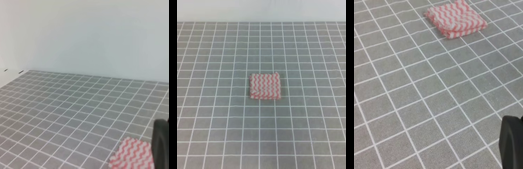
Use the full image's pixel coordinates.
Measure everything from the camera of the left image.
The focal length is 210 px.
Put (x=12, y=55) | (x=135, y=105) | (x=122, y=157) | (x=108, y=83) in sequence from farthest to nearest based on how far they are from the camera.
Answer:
(x=12, y=55) > (x=108, y=83) > (x=135, y=105) > (x=122, y=157)

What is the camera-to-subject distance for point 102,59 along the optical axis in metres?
0.895

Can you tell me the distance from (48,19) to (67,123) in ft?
1.585

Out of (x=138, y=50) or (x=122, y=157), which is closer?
(x=122, y=157)

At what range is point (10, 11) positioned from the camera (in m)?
1.025

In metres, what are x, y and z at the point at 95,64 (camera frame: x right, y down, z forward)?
(0.047, -0.086, 0.931)

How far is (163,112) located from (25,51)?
0.770m

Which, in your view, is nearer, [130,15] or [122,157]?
[122,157]

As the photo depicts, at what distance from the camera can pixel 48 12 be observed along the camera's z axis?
0.911 m

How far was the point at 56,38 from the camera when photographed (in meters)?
0.964

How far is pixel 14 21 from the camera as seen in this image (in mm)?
1049

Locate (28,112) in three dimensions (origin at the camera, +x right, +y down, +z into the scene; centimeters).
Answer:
(-21.2, 10.4, 80.1)

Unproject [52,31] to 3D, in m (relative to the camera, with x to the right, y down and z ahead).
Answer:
(-0.142, -0.235, 0.956)

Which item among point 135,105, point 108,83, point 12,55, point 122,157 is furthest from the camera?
point 12,55

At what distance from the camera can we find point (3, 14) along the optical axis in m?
1.062

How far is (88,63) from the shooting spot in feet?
3.102

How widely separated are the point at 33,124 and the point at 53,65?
41.7cm

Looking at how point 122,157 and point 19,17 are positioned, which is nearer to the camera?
point 122,157

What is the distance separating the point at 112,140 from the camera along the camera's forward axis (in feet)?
1.894

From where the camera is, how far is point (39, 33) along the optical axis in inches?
39.68

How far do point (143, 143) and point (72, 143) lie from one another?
192mm

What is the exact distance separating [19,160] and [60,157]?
0.117 m

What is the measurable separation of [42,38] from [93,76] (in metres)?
0.299
